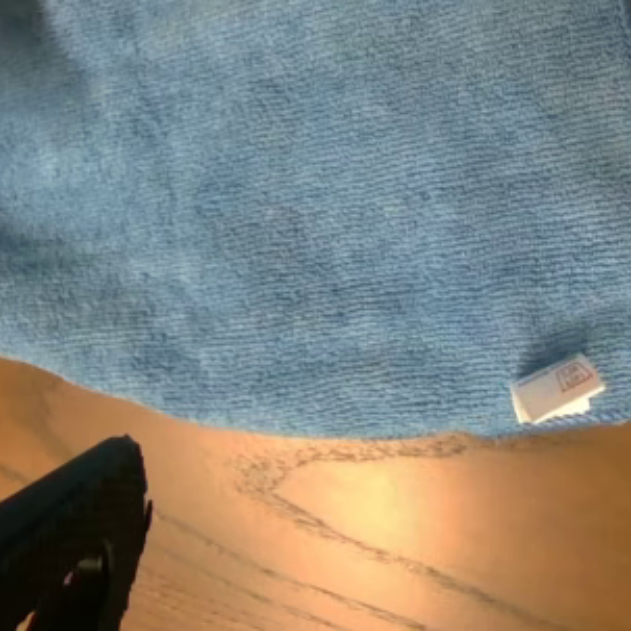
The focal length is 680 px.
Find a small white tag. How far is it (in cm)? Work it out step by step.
Location: (552, 394)
Edge pixels: (514, 409), (597, 376)
Apparent size = √((597 − 514)² + (409 − 376)²) = 89 px
Actual size ≈ 2.6 cm
Depth = focal length × actual size ÷ apparent size = 680 × 2.6 ÷ 89 = 19.9 cm
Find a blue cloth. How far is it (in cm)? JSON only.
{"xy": [205, 140], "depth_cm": 21.4}
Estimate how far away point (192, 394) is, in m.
0.23
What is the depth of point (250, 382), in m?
0.22
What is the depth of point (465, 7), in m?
0.19
